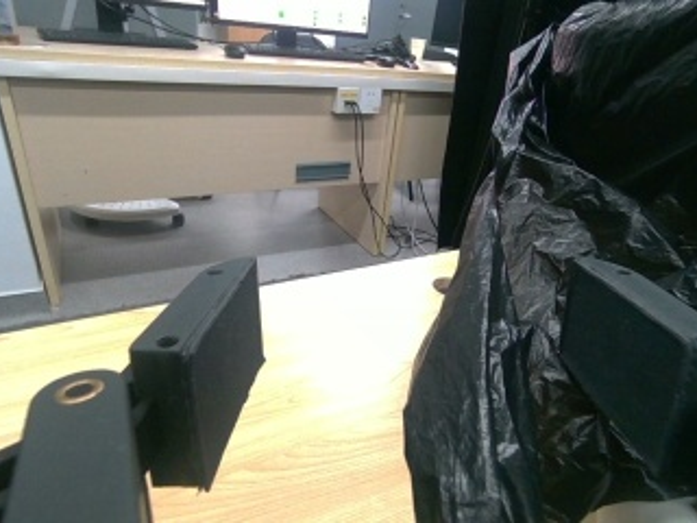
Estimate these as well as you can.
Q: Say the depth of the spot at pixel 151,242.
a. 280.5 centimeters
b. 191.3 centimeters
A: b
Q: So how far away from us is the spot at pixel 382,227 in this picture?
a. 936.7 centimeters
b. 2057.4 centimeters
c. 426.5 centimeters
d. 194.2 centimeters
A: d
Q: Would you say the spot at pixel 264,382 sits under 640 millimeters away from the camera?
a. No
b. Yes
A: b
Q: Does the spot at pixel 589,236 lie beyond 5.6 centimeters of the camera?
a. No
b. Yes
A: b
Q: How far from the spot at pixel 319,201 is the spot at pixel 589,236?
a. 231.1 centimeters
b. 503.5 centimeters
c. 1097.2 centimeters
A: a
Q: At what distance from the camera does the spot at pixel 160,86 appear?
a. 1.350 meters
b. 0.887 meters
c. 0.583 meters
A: a
